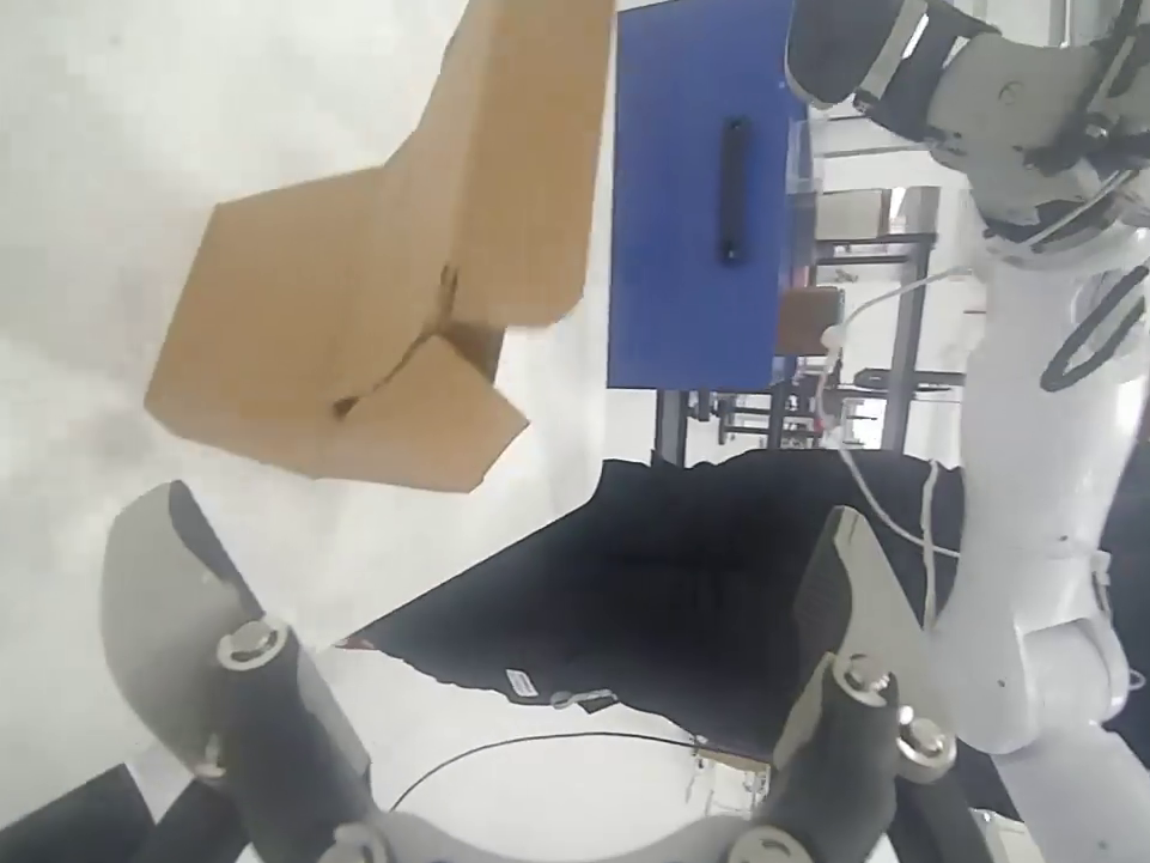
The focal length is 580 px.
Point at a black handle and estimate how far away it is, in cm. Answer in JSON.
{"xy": [735, 133], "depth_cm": 55.5}
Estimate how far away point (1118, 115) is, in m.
0.177
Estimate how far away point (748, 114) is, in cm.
55.4
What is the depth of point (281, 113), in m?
0.218
